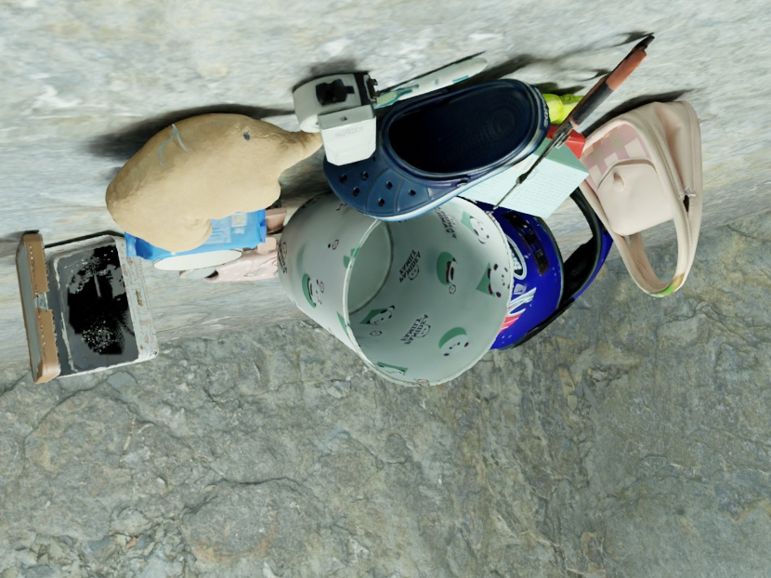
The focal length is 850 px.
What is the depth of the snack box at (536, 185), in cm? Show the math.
Edges: (482, 202), (569, 145)
Actual size across the line of sight ≈ 11.3 cm
Apparent size = √((569 - 482)² + (202 - 145)²) = 104 px
Distance = focal length × actual size / apparent size = 850 × 11.3 / 104 = 92.4 cm
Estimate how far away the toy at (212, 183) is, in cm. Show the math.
Edges: (123, 231), (302, 131)
Actual size across the line of sight ≈ 19.1 cm
Apparent size = √((302 - 123)² + (231 - 131)²) = 205 px
Distance = focal length × actual size / apparent size = 850 × 19.1 / 205 = 79.2 cm
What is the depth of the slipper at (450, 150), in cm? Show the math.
Edges: (337, 197), (536, 91)
Actual size across the line of sight ≈ 22.2 cm
Apparent size = √((536 - 337)² + (197 - 91)²) = 225 px
Distance = focal length × actual size / apparent size = 850 × 22.2 / 225 = 83.9 cm
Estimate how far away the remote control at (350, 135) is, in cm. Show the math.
Edges: (319, 132), (376, 120)
Actual size across the line of sight ≈ 5.2 cm
Apparent size = √((376 - 319)² + (132 - 120)²) = 58 px
Distance = focal length × actual size / apparent size = 850 × 5.2 / 58 = 76.2 cm
